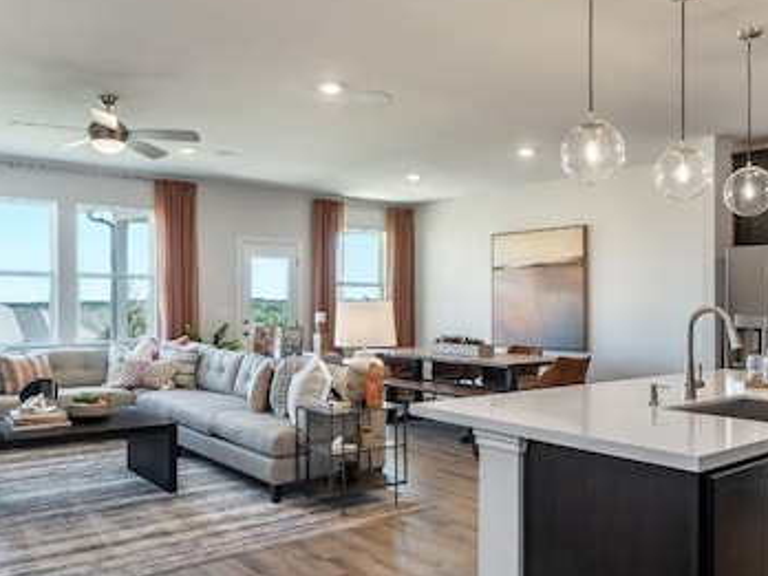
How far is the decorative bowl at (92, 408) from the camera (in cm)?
482.4
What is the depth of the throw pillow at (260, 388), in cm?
527.7
